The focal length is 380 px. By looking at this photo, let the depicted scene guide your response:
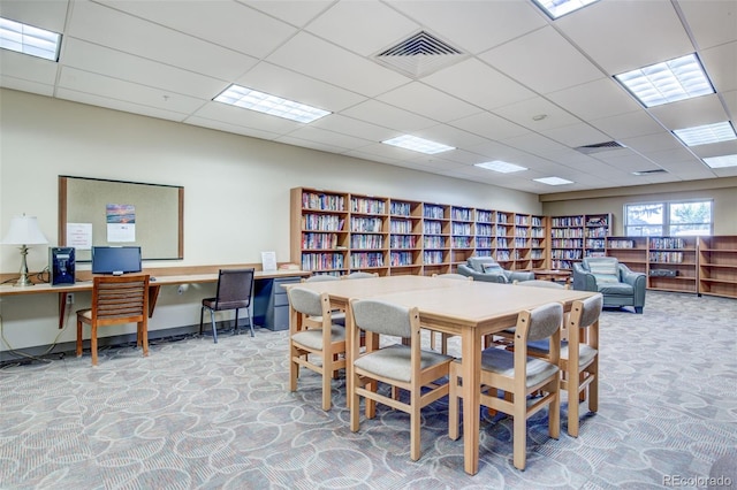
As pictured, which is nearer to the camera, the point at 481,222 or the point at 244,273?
the point at 244,273

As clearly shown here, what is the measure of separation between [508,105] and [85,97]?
14.3ft

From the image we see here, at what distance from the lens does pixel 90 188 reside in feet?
13.5

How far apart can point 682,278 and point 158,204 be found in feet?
35.4

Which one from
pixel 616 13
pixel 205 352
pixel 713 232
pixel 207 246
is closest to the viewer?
pixel 616 13

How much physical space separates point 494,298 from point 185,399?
2363mm

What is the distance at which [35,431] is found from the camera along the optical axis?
7.66ft

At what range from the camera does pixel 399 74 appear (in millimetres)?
3324

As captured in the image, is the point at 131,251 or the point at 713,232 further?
the point at 713,232

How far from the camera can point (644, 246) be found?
939 cm

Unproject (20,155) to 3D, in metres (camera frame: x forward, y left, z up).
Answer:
(3.73, 3.41, 0.87)

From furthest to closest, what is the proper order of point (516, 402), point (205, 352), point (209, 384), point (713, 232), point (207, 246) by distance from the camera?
point (713, 232) → point (207, 246) → point (205, 352) → point (209, 384) → point (516, 402)

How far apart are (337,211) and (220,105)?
2.40 meters

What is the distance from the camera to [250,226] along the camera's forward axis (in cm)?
533

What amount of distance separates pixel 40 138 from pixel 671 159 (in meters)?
8.72

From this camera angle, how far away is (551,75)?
328cm

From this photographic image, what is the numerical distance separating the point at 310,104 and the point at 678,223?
9.60m

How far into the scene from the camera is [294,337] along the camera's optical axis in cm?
291

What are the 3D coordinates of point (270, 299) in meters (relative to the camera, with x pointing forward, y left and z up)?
(5.09, 1.31, -0.73)

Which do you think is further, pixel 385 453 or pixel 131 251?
pixel 131 251

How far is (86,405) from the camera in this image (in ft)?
8.94

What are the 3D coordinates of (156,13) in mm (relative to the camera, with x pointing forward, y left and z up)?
(2457, 1369, 1495)

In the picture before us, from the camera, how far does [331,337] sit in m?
2.75
